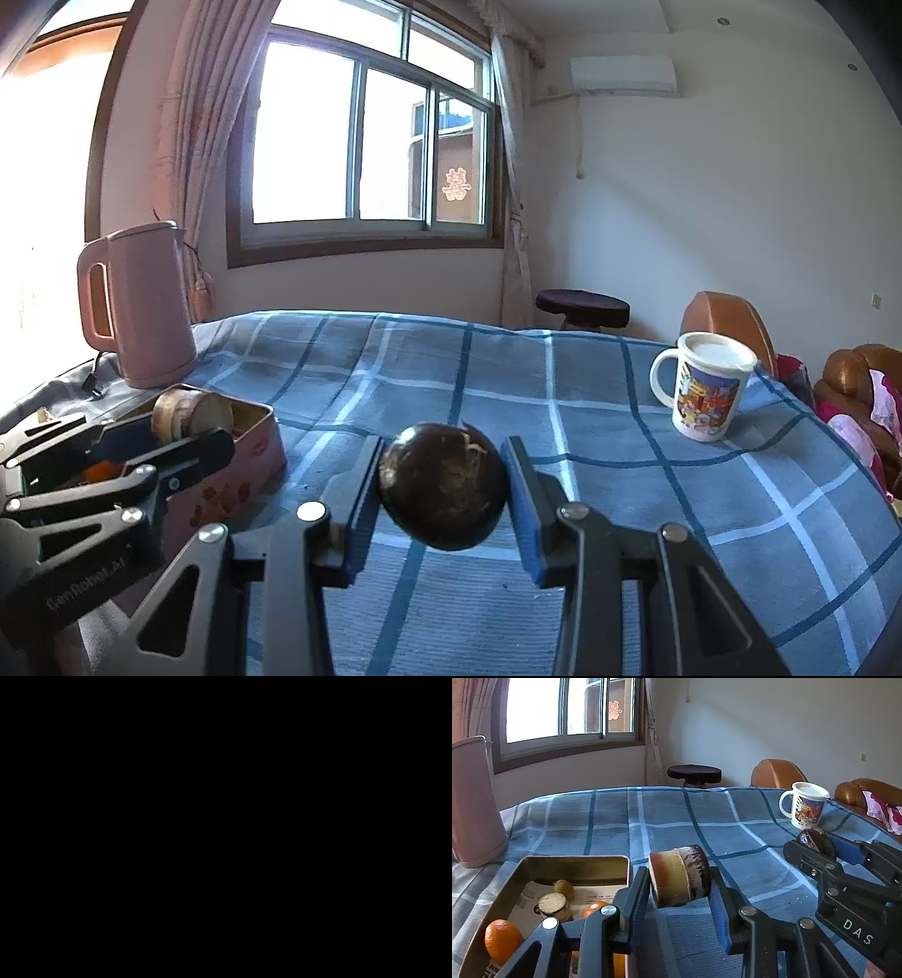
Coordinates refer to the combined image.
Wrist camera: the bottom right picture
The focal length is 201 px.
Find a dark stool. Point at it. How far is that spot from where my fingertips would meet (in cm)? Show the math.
Where the fingertips would meet: pixel (675, 872), depth ~ 13.1 cm
Dark stool: pixel (694, 773), depth ~ 209.4 cm
Ahead = object depth - fingertip depth = 209.4 - 13.1 = 196.3 cm
Right of the fingertips ~ 19.3 cm
Down from the fingertips ~ -53.1 cm
Distance = sqrt(ahead**2 + right**2 + down**2) = sqrt(196.3**2 + 19.3**2 + (-53.1)**2) = 204.3 cm
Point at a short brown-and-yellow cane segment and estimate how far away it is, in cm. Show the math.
Position in the image: (679, 881)
Opposite edges: (652, 882), (710, 870)
Size in the image = sqrt((710 - 652)**2 + (882 - 870)**2) = 59 px
Actual size ~ 3.1 cm
Depth = focal length * actual size / size in the image = 201 * 3.1 / 59 = 10.6 cm
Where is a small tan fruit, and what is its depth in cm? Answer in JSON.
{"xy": [564, 887], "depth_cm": 19.7}
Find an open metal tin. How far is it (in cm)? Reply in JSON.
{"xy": [576, 858], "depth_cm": 21.9}
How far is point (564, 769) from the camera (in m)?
1.246
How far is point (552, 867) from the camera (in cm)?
21.8
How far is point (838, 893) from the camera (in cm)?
7.3
